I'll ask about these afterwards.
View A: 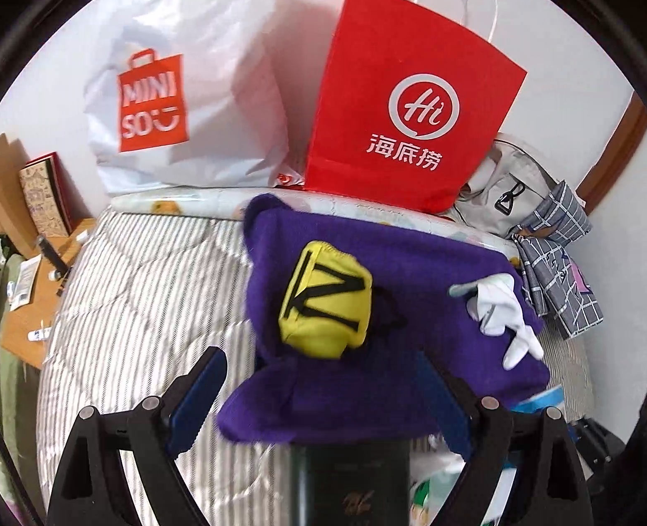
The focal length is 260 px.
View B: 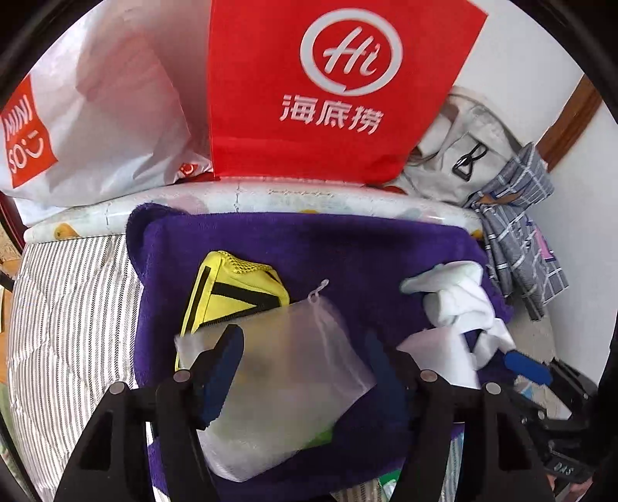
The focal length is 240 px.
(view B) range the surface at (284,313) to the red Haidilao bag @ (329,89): 186 millimeters.
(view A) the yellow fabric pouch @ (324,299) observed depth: 216 millimeters.
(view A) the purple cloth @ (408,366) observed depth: 219 millimeters.
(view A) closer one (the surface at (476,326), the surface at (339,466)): The surface at (339,466).
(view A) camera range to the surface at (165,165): 211 millimeters.
